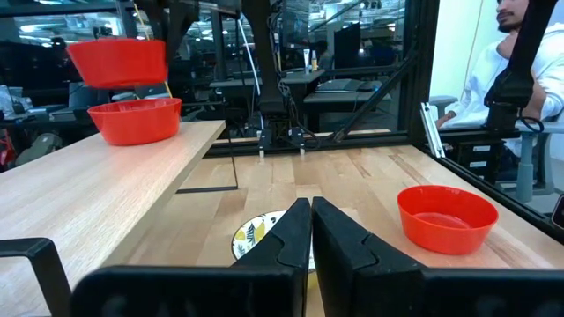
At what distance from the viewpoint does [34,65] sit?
2.951 m

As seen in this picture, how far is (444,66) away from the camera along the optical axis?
73.18 inches

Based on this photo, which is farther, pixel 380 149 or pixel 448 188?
pixel 380 149

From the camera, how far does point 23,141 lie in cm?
233.3

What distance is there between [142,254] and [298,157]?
17.21 inches

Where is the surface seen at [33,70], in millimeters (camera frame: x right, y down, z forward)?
(-2630, -944, 2951)

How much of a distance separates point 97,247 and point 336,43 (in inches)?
116.58

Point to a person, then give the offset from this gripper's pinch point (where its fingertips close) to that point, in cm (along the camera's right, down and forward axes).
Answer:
[483,77], offset (91.7, -40.7, 120.7)

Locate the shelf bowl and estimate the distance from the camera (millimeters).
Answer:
[135,121], 361 millimeters

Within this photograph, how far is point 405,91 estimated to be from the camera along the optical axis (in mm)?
774

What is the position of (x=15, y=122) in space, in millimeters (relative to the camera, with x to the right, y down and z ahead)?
(-1838, -261, 1928)

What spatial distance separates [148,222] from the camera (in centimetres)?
20.6

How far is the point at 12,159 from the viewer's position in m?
2.286

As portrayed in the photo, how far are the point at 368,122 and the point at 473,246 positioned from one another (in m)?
0.542

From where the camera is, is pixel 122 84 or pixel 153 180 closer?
pixel 153 180

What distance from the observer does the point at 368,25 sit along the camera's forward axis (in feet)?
9.114

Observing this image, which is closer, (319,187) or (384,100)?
(319,187)

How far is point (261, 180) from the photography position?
61.9cm

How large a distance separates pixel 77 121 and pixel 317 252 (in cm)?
246.6
